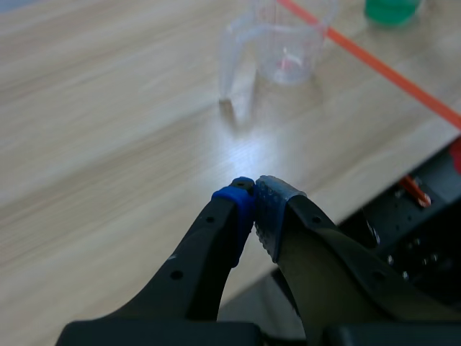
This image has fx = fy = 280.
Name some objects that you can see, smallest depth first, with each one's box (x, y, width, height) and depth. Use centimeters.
1. clear plastic measuring cup: [219, 0, 119, 99]; 30.3 cm
2. orange strip: [277, 0, 184, 130]; 34.0 cm
3. orange strip: [399, 175, 32, 33]; 50.2 cm

